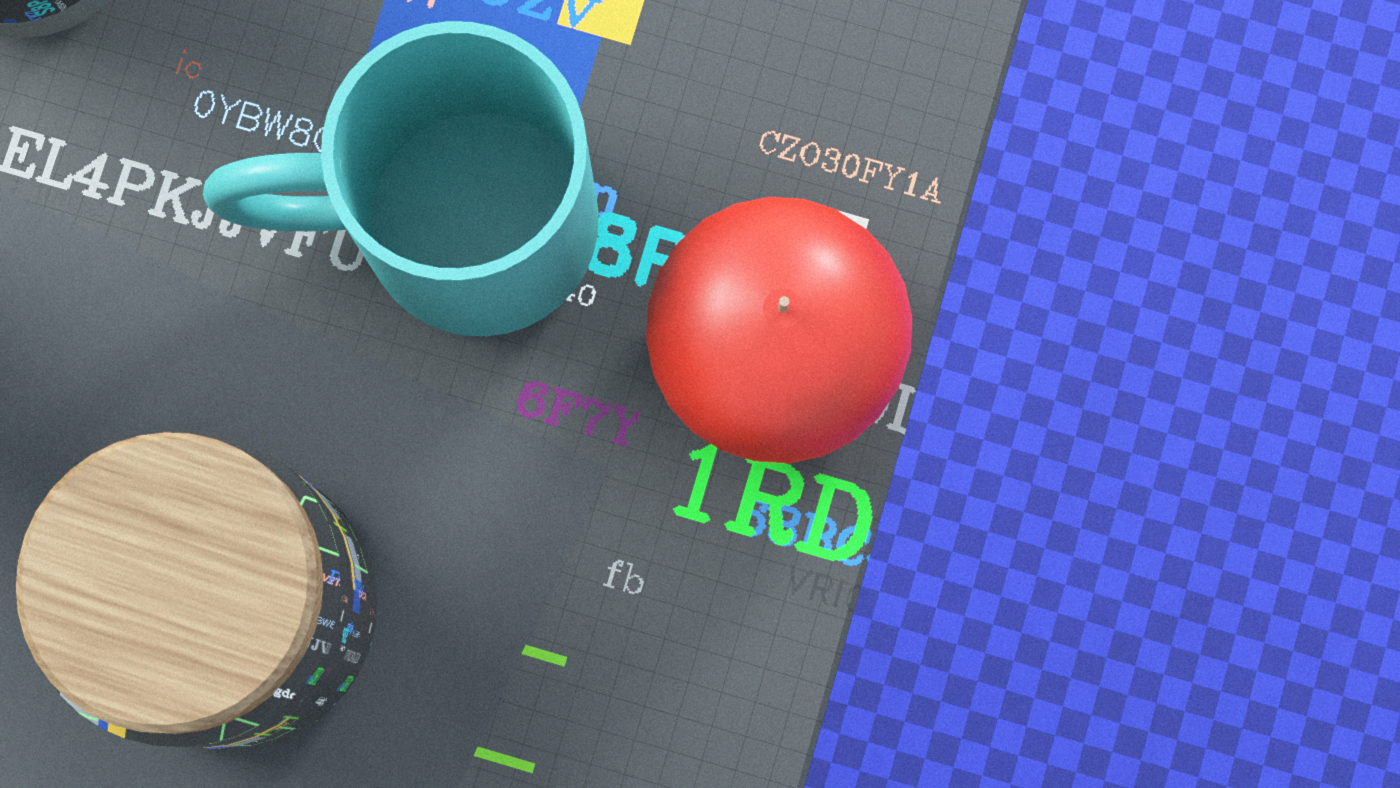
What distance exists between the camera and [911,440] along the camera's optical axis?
5.439ft

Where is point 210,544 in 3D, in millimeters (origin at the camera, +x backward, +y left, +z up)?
(-624, 119, -37)

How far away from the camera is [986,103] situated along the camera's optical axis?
29.33 inches

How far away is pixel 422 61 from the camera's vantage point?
67.9cm

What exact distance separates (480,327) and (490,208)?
3.8 cm

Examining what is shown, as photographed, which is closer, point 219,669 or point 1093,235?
point 219,669

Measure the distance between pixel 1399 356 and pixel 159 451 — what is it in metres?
1.194

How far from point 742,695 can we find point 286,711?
0.446ft

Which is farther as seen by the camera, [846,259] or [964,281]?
[964,281]

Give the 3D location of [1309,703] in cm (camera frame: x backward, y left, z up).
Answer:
(-163.4, -38.7, -19.7)

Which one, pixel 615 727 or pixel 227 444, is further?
pixel 615 727

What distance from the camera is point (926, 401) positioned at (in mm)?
1661

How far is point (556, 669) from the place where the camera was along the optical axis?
72.1 centimetres

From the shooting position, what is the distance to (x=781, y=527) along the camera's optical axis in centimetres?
72.7

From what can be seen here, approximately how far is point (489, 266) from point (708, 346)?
0.063m

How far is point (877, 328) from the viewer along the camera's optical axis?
0.676m

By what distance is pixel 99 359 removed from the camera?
73.3cm
